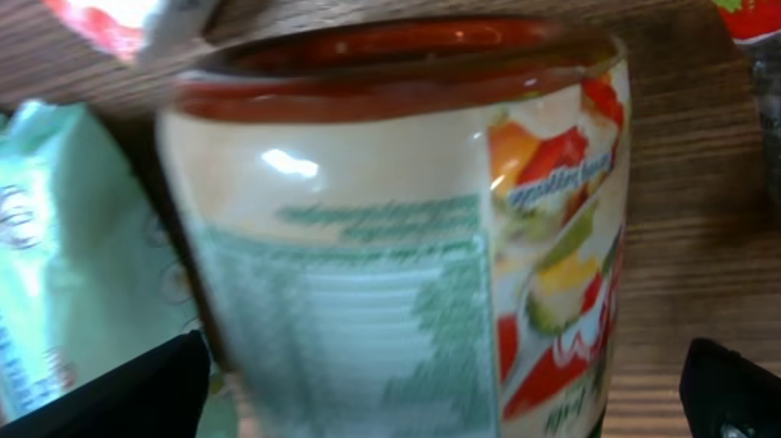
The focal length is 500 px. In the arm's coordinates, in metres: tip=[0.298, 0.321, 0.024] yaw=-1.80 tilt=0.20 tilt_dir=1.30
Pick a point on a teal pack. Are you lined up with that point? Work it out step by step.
Teal pack: at (75, 285)
Where the gripper would land: (473, 258)
Offset right in the image ≈ -0.089 m
Offset up in the image ≈ 0.001 m
Image right, in the arm's axes = (cos(yaw), sin(yaw)) = (cos(-1.80), sin(-1.80)) = (-0.227, -0.974)
Image up, in the arm's axes = (-sin(yaw), cos(yaw)) = (0.974, -0.227)
Move = offset right * image right + offset up * image up = -0.089 * (-0.227, -0.974) + 0.001 * (0.974, -0.227) = (0.021, 0.086) m
Target = tip + move = (0.298, 0.321) + (0.021, 0.086) = (0.319, 0.407) m
Length of the move = sqrt(0.021^2 + 0.086^2) = 0.089 m
Lined up (within 0.02 m)? 0.089 >= 0.02, so no
